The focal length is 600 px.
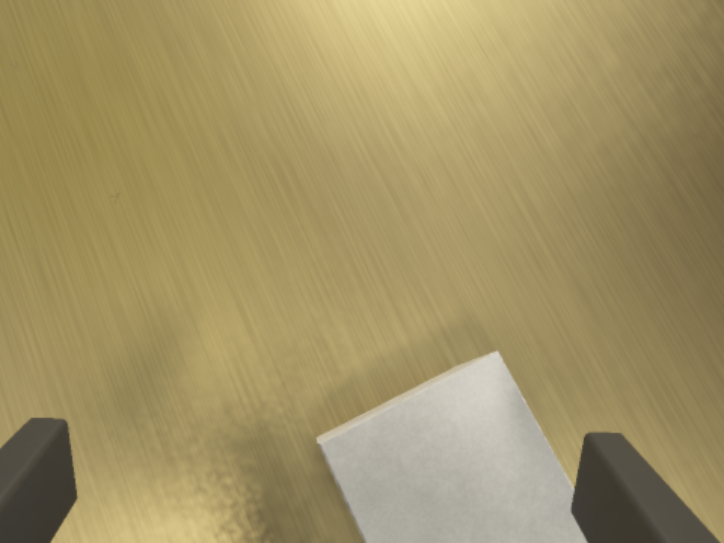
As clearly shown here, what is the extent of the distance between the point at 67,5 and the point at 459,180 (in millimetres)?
175

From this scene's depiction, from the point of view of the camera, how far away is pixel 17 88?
228mm

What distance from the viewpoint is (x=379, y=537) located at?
154 millimetres

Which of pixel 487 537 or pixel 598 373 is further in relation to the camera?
pixel 598 373

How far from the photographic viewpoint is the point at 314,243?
0.730ft

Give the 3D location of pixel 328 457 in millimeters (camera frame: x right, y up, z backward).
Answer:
(-9, -49, -158)

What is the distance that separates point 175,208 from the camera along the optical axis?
0.22m

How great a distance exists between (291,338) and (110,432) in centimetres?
7.0

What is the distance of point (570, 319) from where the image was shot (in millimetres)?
223

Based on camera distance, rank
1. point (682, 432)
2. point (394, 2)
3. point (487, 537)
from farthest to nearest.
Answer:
point (394, 2), point (682, 432), point (487, 537)

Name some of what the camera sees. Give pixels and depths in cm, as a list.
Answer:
- block (453,465): 16.0 cm

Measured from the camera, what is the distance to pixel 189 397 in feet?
0.67

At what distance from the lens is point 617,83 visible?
0.25 meters

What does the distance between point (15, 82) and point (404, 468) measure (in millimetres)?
207

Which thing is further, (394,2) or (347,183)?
(394,2)

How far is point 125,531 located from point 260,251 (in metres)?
0.10

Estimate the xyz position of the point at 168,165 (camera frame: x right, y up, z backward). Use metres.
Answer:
(-0.075, 0.041, -0.225)

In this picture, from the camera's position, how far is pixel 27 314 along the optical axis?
0.21 meters
